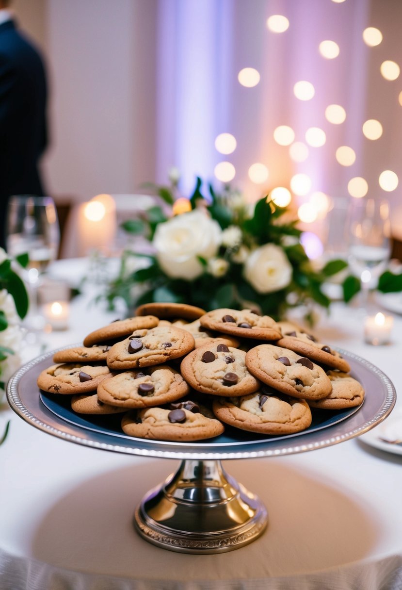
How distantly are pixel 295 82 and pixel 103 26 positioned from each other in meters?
1.50

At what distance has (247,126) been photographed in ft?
14.0

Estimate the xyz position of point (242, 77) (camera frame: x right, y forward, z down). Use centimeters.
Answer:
(28, 419, -146)

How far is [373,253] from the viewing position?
5.13 ft

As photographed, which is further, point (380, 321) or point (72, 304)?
point (72, 304)

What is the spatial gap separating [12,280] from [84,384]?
424 mm

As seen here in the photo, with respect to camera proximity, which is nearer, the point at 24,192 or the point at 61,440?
the point at 61,440

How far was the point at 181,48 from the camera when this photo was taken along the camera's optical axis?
439cm

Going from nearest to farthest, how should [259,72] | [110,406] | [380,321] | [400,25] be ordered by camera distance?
[110,406] < [380,321] < [400,25] < [259,72]

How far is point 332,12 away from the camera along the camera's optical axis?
3646mm

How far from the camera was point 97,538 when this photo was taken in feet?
2.42

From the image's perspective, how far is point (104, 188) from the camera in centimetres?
489

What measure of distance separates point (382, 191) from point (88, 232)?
1.92 meters

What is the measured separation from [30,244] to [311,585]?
3.69 ft

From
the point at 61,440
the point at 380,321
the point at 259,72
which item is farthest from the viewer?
the point at 259,72

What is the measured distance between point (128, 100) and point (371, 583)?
171 inches

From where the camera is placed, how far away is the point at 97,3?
14.7 feet

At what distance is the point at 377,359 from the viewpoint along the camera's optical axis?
4.60 ft

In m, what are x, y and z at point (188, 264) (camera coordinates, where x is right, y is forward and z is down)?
(-0.03, 1.39, -0.07)

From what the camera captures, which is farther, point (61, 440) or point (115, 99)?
point (115, 99)

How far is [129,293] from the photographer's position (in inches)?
60.1

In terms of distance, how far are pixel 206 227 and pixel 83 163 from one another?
12.3 feet

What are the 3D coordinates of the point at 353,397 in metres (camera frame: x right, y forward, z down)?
(0.18, 0.75, 0.12)
